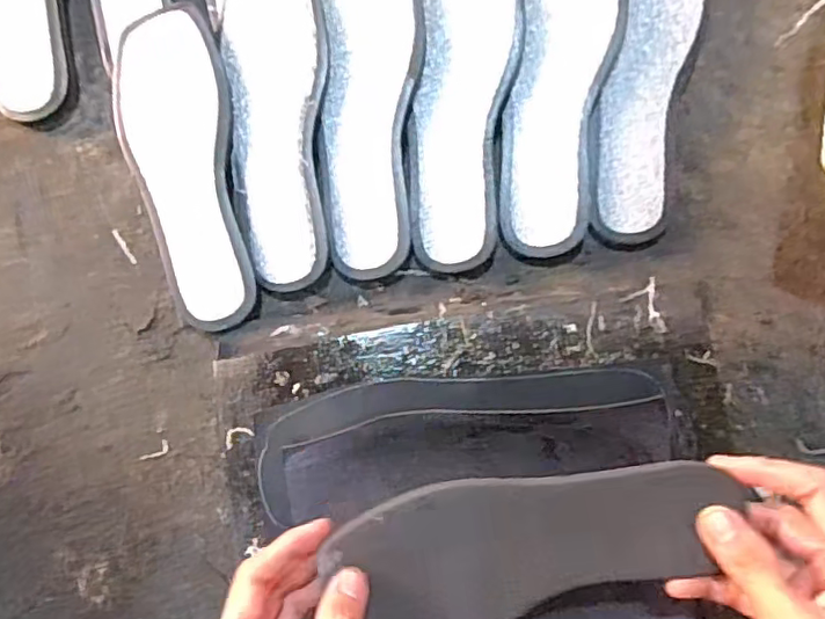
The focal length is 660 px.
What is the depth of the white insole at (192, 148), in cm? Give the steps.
Opposite edges: (155, 12), (209, 333)
Real size ≈ 24.1 cm
Size in the image = √((209 − 155)² + (333 − 12)²) = 326 px
Distance = focal length × real size ÷ size in the image = 660 × 24.1 ÷ 326 = 48.8 cm
